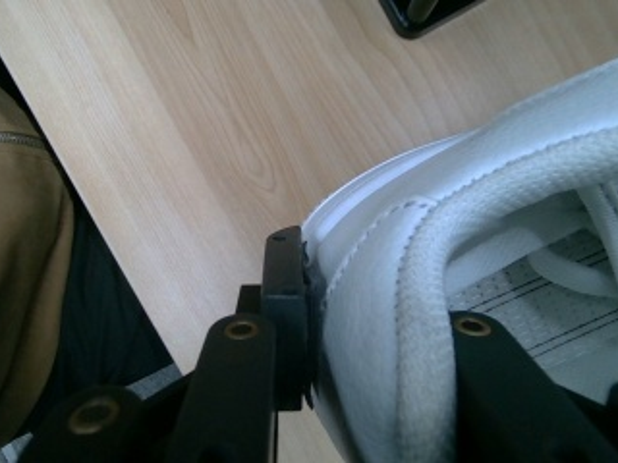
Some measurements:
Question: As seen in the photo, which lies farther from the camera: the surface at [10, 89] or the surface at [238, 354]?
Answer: surface at [10, 89]

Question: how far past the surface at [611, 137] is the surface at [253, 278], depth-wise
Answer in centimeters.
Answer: 22.1

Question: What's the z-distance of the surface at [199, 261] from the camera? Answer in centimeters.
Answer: 28.6

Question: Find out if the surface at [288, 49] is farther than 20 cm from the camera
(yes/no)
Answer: yes

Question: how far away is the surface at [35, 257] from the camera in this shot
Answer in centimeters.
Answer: 31.8

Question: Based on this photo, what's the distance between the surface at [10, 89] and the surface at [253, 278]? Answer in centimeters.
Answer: 27.0

